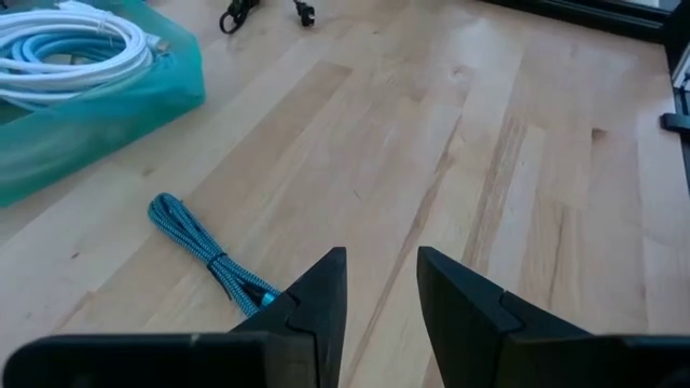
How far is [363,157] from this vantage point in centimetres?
34.6

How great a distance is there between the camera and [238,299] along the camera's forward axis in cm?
24.5

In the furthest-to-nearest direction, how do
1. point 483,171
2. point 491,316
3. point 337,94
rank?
point 337,94 → point 483,171 → point 491,316

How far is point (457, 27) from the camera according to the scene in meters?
0.52

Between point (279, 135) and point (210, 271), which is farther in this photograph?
point (279, 135)

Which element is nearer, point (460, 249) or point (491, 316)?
point (491, 316)

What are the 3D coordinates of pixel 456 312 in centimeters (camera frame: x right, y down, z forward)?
(2.4, 2.5, 7.6)

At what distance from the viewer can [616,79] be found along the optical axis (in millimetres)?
454

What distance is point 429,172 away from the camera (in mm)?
338

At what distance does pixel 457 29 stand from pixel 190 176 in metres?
0.43

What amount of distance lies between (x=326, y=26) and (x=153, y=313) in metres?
0.43

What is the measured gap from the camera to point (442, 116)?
0.39 metres

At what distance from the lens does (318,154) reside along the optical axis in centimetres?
34.6

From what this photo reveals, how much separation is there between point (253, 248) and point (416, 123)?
8.60 inches

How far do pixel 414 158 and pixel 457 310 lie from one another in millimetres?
284

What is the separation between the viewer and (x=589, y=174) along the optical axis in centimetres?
34.7

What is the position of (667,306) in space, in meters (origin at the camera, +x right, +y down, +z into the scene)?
(0.247, 0.084, 0.267)
